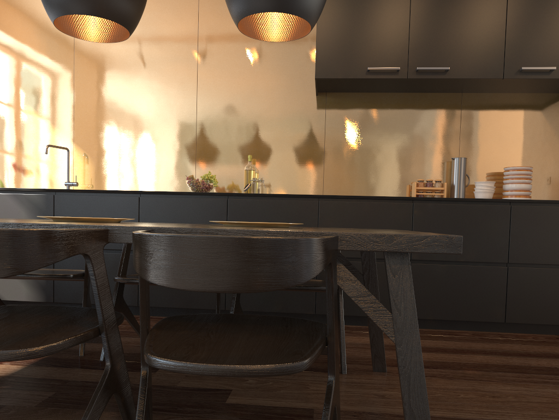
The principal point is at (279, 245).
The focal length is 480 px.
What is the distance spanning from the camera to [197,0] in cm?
399

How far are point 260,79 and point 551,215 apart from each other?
2.40 meters

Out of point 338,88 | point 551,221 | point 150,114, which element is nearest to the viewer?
point 551,221

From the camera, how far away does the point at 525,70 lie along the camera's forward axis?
10.9 ft

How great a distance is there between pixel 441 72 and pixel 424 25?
0.35m

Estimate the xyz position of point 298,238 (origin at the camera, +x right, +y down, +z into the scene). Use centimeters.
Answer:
(4, -2, 99)

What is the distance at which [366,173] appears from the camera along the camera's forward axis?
393cm

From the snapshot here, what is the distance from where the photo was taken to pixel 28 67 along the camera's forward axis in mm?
4147

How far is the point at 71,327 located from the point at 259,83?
3.11 meters

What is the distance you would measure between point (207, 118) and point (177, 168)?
0.49 metres

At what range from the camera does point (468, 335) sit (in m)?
3.12

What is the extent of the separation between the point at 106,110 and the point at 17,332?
3.27m

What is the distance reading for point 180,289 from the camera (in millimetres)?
997

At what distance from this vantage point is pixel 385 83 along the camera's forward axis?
3640 mm

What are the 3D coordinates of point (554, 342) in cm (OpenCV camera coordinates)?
(170, 60, 299)

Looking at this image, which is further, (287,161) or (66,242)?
(287,161)

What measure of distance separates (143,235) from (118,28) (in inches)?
54.6

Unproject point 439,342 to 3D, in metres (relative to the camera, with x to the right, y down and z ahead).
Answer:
(0.96, 0.58, 2.91)

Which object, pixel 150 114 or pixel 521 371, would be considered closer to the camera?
pixel 521 371

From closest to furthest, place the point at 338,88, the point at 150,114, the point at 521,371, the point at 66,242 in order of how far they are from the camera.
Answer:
the point at 66,242 < the point at 521,371 < the point at 338,88 < the point at 150,114

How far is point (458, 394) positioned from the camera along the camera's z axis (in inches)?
79.8

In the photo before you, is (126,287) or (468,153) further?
(468,153)

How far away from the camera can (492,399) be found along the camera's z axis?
1.97 metres
